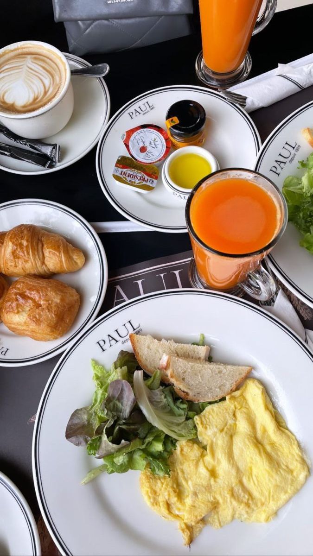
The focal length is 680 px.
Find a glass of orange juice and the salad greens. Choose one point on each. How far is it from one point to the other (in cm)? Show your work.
Glass of orange juice: pixel (234, 231), depth ≈ 60.1 cm
Salad greens: pixel (130, 420), depth ≈ 59.2 cm
Gap across the image ≈ 18.9 cm
Depth gap = 60.1 − 59.2 = 0.9 cm
Total distance = √(gap across the image² + depth gap²) = √(18.9² + 0.9²) = 18.9 cm
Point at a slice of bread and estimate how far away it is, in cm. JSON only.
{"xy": [204, 378], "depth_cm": 61.2}
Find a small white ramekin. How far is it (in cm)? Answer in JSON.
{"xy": [179, 153], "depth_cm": 67.7}
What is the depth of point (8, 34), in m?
0.823
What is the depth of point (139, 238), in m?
0.684
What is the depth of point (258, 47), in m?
0.730
